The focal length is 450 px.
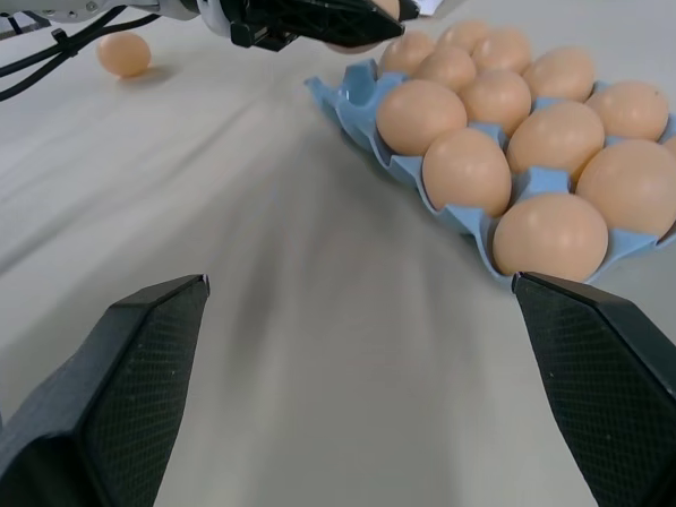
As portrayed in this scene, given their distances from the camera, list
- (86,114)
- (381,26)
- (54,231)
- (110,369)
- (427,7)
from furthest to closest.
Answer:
1. (427,7)
2. (86,114)
3. (54,231)
4. (381,26)
5. (110,369)

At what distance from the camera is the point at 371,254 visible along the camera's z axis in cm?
23.0

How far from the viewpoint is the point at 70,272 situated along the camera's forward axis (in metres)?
0.251

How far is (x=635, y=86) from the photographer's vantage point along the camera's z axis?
235 mm

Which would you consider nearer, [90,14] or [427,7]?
[90,14]

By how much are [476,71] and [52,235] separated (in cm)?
29.4

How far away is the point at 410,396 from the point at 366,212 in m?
0.116

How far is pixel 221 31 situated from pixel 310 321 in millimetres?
172

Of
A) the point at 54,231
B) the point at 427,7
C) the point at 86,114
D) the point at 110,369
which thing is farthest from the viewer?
the point at 427,7

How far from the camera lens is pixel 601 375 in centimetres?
7.0

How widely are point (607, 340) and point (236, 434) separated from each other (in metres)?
0.140

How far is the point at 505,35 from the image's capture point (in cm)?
29.9

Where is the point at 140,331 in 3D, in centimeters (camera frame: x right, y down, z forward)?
(-3.1, 1.2, 7.0)

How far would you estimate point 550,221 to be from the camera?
0.184m

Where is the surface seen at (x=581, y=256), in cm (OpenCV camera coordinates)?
(9.6, 0.1, 17.5)

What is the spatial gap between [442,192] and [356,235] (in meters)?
0.052

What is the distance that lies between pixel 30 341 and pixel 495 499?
0.714 ft

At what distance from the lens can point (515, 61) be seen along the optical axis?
0.964ft

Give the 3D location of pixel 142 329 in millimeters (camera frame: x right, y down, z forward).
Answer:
(-31, 12, 70)

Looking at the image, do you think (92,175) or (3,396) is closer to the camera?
(3,396)

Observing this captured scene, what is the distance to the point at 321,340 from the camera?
195mm

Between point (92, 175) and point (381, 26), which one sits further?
point (92, 175)

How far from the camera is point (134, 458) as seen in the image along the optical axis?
0.215 feet
